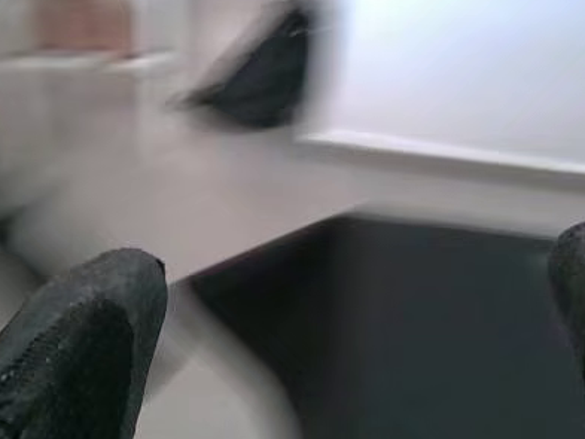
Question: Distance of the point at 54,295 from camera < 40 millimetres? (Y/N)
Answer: N

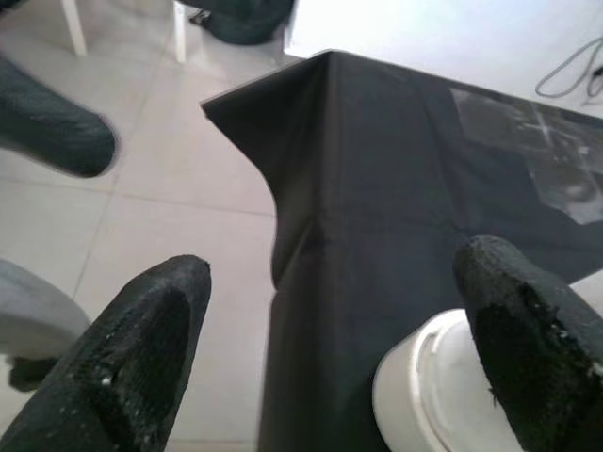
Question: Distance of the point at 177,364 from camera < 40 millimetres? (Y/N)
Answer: N

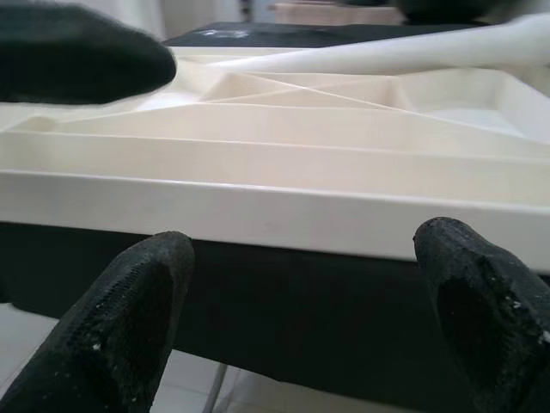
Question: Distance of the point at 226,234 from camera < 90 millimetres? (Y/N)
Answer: N

